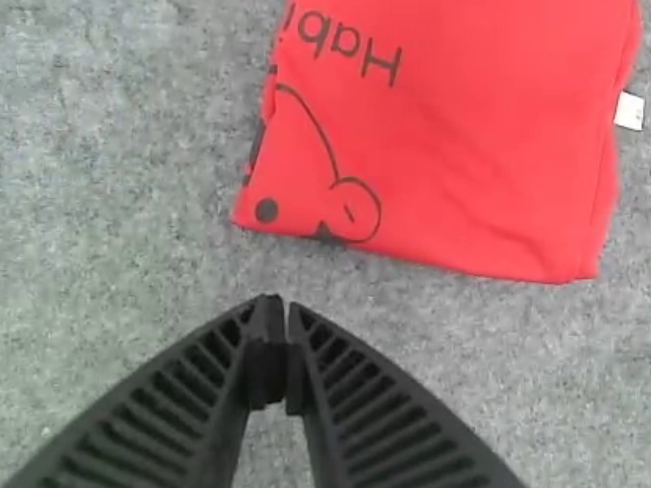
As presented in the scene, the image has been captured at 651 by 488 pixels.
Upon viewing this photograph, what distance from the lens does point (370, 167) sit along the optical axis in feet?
0.930

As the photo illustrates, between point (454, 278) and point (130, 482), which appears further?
point (454, 278)

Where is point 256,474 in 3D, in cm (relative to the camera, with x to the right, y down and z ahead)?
(-2.7, 9.1, 28.8)

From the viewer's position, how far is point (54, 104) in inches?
10.82

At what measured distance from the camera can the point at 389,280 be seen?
0.990ft

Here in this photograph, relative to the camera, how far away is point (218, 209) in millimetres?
287

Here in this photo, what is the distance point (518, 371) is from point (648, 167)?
114 millimetres

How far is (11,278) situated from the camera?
271 mm

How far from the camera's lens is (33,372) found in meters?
0.272

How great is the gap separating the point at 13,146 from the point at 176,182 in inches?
2.45

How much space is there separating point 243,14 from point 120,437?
22.9 centimetres

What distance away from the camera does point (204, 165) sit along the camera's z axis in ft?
0.939

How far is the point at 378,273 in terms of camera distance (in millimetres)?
301

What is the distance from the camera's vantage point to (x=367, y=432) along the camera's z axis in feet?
0.322

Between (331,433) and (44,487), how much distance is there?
0.037m

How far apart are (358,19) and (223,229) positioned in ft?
0.333

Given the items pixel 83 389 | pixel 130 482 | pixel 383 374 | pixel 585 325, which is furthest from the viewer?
pixel 585 325

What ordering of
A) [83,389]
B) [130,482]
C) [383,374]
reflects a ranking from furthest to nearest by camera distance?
[83,389] → [383,374] → [130,482]

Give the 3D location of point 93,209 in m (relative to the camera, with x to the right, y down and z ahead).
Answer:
(-0.091, -0.014, 0.277)

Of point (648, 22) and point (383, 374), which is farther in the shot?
point (648, 22)

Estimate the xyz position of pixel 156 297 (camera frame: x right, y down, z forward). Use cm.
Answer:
(-6.7, 2.1, 28.1)

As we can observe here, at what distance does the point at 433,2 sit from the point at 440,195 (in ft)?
0.261
